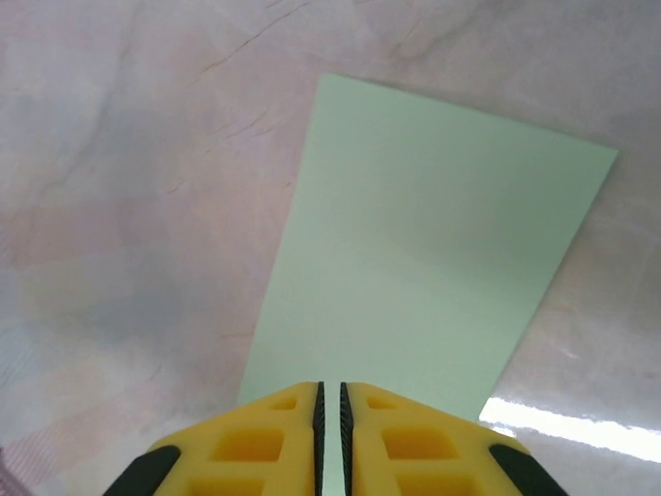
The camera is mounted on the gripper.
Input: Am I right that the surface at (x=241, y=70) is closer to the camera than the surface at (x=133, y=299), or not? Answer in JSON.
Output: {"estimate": true}
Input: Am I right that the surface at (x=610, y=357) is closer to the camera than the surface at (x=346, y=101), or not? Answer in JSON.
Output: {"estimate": true}
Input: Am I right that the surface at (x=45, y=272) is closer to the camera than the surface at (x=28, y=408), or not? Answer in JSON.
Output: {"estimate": true}
